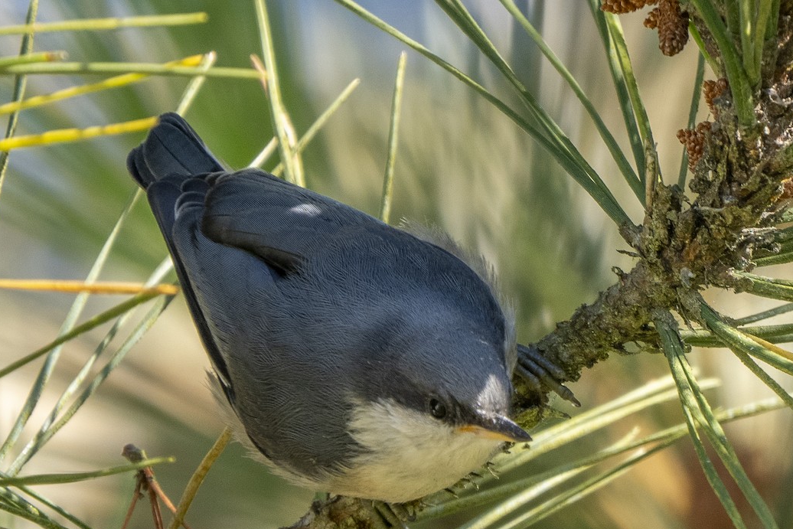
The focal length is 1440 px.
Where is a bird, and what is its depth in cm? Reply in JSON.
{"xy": [336, 330], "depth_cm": 26.1}
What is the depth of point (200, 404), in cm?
28.6
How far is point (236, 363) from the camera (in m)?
0.27
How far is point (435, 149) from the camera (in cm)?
26.5
